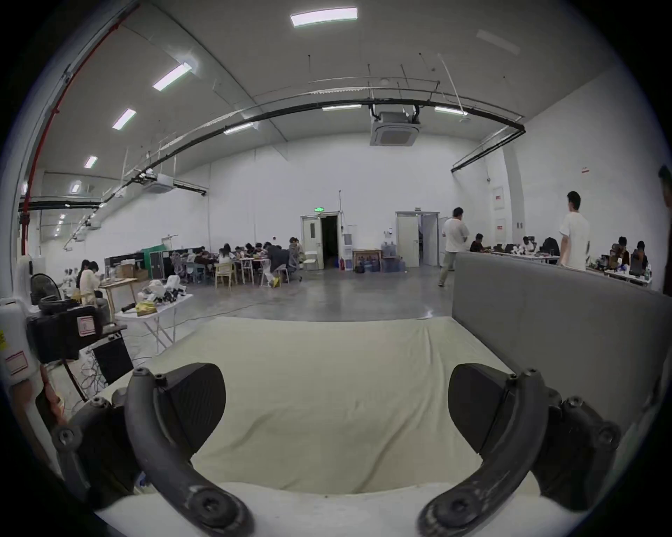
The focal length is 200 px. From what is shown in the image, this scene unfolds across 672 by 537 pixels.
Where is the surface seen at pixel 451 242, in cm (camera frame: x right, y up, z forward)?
(249.8, 57.4, 382.8)

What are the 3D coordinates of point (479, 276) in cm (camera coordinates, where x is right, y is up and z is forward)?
(85.0, -4.8, 98.3)

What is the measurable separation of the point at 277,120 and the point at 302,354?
7.054 m

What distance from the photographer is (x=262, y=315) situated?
296.1 cm

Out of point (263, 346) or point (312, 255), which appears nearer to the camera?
point (263, 346)

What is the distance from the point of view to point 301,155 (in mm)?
6771

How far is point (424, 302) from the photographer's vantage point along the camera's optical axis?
10.928 ft

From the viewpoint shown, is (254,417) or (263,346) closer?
(254,417)

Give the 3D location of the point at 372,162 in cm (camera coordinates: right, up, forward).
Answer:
(133.5, 386.9, 653.9)

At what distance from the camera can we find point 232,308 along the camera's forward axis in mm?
3305

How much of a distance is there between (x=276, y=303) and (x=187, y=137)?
662.5cm

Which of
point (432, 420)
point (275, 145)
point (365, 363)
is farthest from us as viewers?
point (275, 145)

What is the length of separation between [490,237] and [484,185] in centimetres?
207.2

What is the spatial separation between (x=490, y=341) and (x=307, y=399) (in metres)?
0.980

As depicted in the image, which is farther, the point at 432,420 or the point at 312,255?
the point at 312,255

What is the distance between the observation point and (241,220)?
24.078ft

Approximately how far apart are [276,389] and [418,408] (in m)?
0.576

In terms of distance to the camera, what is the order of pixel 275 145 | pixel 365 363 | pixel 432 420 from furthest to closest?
1. pixel 275 145
2. pixel 365 363
3. pixel 432 420

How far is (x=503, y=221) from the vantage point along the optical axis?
5486mm

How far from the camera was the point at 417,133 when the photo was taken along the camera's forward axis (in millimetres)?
3221

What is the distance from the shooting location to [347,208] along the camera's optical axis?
691.5cm

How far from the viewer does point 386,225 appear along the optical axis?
22.437 ft

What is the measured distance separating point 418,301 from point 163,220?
1184.0 centimetres
